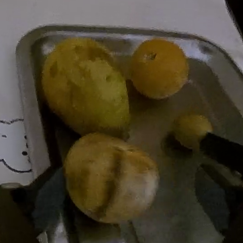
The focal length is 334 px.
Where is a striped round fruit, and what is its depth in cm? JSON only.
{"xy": [111, 175], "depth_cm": 15.5}
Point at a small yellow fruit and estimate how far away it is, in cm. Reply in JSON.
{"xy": [190, 129], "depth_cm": 22.5}
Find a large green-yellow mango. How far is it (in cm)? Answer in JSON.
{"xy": [85, 86], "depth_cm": 19.0}
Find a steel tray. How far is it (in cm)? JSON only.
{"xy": [28, 66], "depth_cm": 23.0}
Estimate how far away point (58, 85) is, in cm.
19.3
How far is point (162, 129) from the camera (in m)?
0.246
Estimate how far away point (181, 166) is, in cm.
22.7
